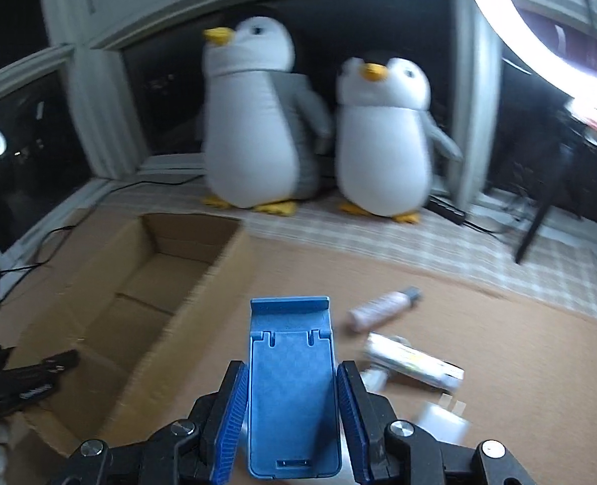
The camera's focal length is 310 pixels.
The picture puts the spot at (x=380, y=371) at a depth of 21.8 centimetres.
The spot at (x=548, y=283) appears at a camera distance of 28.1 centimetres.
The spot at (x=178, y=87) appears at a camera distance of 53.6 centimetres.
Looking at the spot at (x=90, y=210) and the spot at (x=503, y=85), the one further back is the spot at (x=90, y=210).
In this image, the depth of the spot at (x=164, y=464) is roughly 5.4 centimetres.
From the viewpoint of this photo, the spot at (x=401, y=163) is 33.8 centimetres away.
